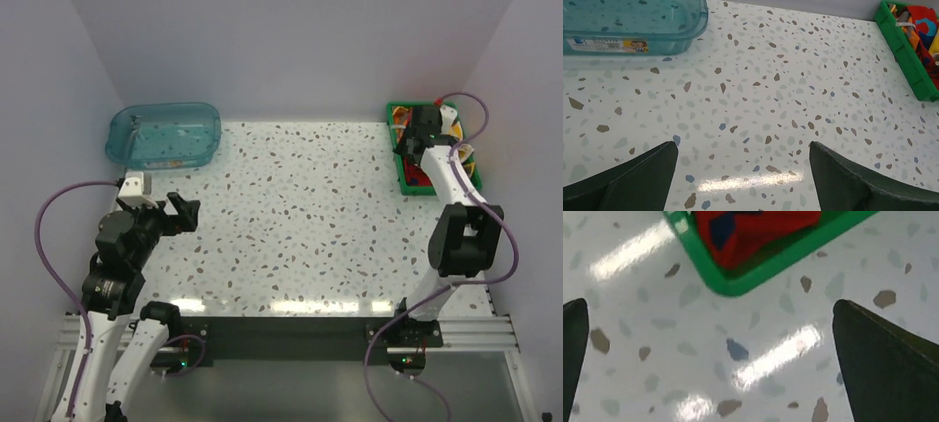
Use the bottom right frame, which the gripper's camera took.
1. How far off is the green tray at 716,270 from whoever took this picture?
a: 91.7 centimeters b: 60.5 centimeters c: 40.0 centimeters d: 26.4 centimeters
d
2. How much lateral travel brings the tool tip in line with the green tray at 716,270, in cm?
Right 0.3 centimeters.
